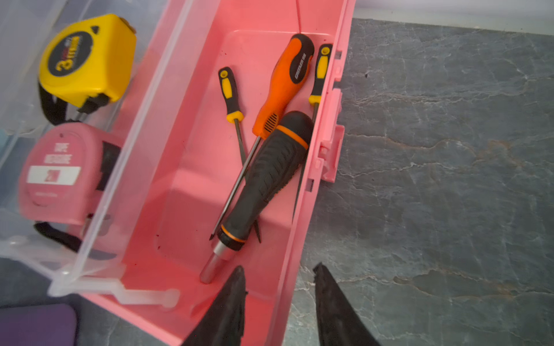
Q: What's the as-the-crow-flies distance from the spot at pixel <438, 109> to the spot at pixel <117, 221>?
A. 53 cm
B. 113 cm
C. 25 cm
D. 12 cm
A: C.
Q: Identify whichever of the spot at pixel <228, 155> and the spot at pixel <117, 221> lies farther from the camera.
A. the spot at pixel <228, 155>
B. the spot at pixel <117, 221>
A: A.
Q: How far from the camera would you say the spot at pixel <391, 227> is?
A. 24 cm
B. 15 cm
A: B.
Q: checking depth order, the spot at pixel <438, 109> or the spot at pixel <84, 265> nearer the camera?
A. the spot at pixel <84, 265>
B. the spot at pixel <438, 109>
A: A.
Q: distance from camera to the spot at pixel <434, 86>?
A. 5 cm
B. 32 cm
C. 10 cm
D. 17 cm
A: D.
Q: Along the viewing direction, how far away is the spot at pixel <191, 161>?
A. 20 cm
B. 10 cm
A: A.
